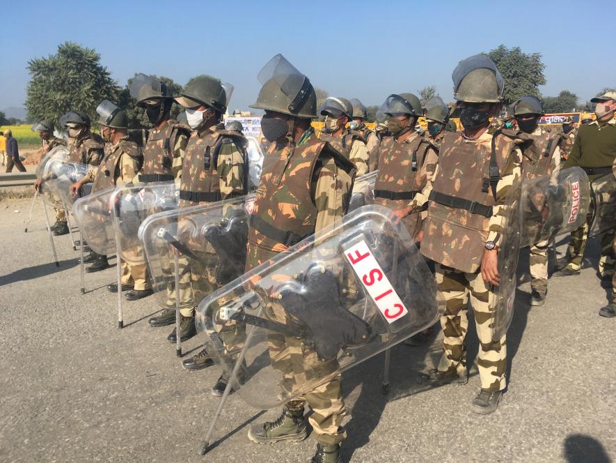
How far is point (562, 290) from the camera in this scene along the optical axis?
5.85 metres

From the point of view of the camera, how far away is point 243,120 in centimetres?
1469

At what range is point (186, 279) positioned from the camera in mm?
4191

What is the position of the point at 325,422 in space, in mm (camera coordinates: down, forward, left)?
(1120, 2711, -102)

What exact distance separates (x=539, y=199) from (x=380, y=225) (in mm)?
2288

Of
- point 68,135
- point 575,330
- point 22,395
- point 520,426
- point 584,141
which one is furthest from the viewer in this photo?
point 68,135

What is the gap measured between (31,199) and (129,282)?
8.36 meters

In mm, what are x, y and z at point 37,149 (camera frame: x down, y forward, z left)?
(-5718, 32344, 18881)

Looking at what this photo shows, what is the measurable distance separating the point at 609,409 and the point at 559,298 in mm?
2432

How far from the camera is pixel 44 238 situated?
9.14 metres

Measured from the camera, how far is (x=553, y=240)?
17.4ft

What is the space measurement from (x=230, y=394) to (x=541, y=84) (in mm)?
51452

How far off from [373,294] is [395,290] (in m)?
0.12

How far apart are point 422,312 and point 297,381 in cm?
81

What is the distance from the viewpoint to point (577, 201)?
4.86 meters

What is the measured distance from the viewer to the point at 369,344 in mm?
2588

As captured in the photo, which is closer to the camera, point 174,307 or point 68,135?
point 174,307

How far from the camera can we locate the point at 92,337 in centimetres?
484

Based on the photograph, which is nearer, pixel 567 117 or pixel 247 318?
pixel 247 318

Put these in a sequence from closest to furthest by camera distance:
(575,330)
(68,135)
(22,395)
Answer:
(22,395) → (575,330) → (68,135)

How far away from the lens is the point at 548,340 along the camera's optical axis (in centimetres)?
448

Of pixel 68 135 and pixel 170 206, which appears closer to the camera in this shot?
pixel 170 206

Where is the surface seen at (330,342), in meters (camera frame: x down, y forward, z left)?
(0.59, 2.46, -0.12)
